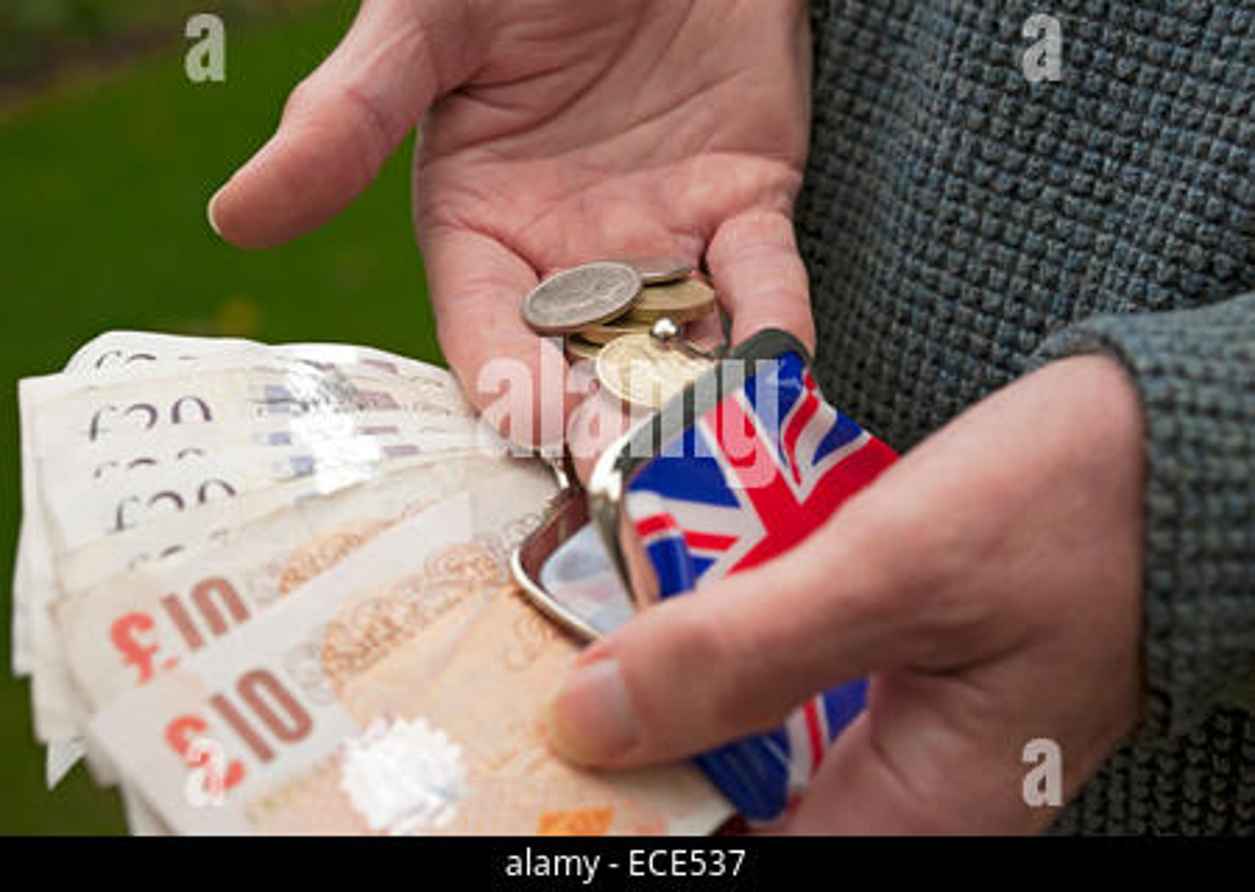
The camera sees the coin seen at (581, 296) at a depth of 44.6 cm.
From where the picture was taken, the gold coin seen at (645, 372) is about 42.2 cm away.
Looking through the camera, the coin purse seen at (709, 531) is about 37.5 cm away.
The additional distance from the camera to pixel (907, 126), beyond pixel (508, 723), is 8.6 cm.
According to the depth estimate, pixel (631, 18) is 50.1 cm from the camera.
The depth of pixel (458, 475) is 41.1 cm.
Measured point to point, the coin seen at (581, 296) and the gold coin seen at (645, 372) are 3.2 cm apart.
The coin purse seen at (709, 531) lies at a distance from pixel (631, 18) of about 17.2 cm.
